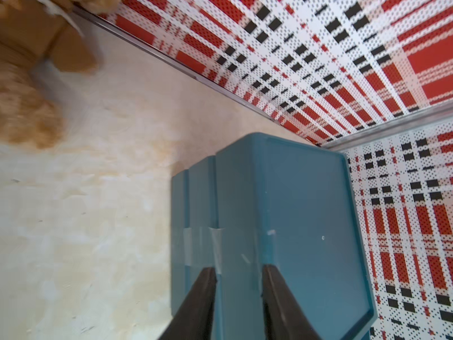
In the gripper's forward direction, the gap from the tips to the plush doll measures 18.1 cm.
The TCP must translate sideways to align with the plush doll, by 23.7 cm left.
